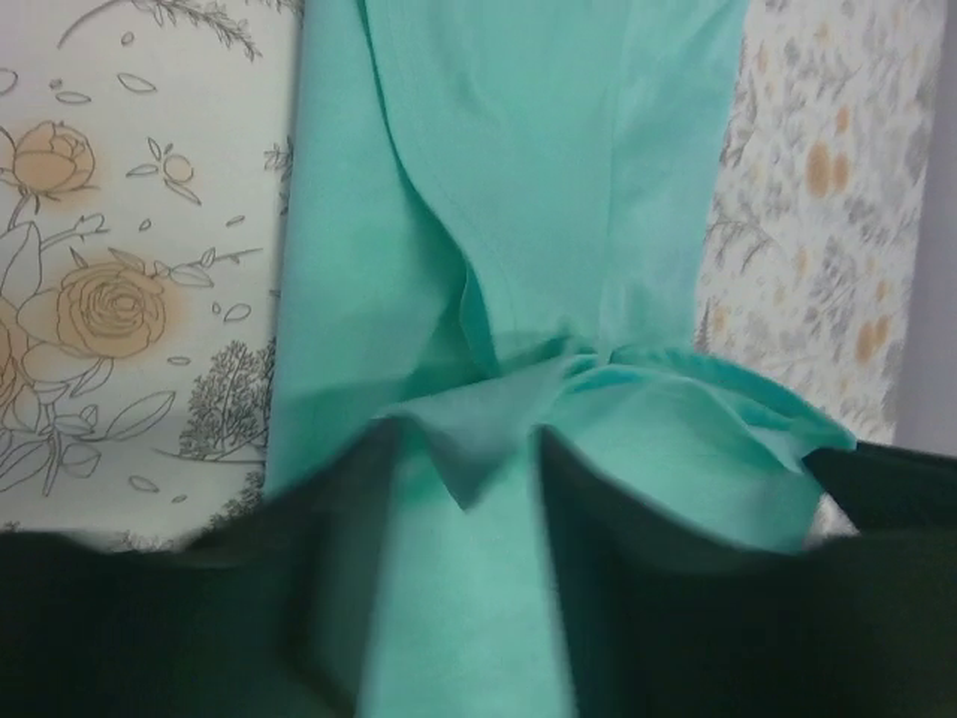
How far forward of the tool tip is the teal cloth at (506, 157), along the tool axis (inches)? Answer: around 5.2 inches
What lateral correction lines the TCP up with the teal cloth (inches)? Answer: right: 0.6 inches
